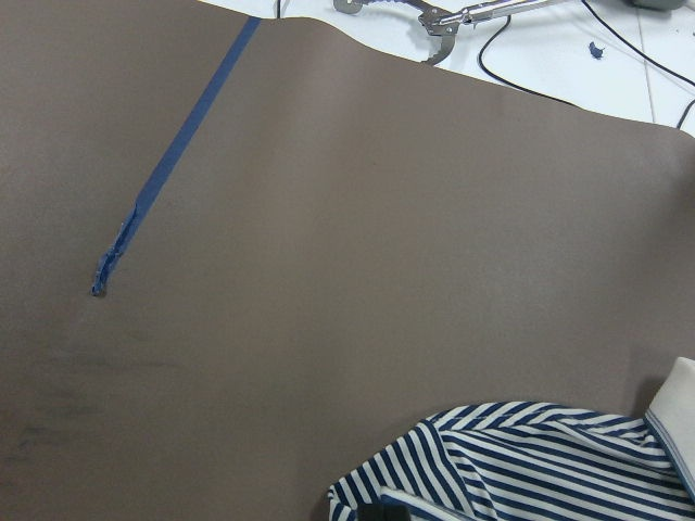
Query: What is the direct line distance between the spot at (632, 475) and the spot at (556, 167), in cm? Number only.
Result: 20.3
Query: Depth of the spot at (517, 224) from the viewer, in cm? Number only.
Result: 32.2
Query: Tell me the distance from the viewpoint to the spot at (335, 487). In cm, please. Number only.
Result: 22.4
